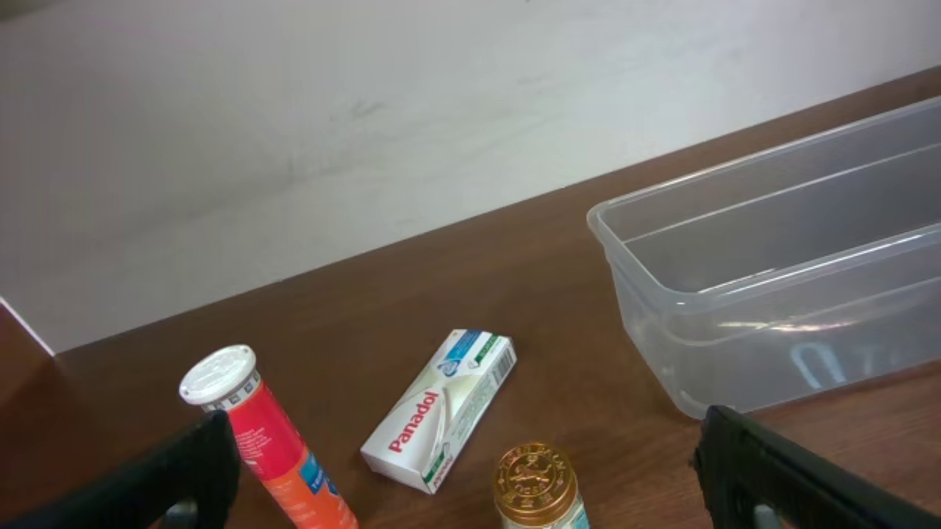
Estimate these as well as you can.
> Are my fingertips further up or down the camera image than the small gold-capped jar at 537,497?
up
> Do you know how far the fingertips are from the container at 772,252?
~348 mm
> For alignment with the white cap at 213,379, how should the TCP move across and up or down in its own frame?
108 mm left; 59 mm down
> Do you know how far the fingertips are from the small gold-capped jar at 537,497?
~133 mm
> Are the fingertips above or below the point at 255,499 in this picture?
above
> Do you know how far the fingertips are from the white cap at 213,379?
~151 mm
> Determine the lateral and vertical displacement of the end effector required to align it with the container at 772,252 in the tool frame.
226 mm right; 76 mm down
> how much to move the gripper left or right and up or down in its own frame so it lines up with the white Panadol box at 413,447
35 mm left; 153 mm down
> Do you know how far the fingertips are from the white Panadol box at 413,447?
~209 mm
